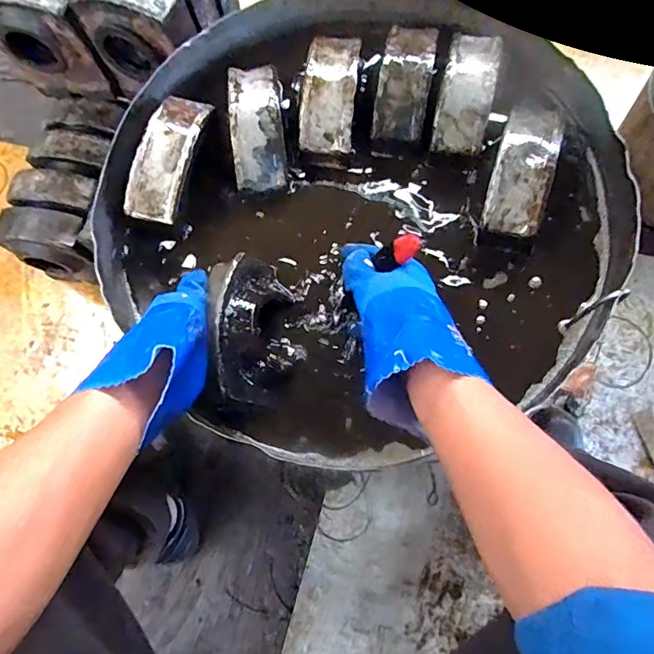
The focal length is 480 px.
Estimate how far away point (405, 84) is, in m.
0.549
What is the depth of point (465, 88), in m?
0.537
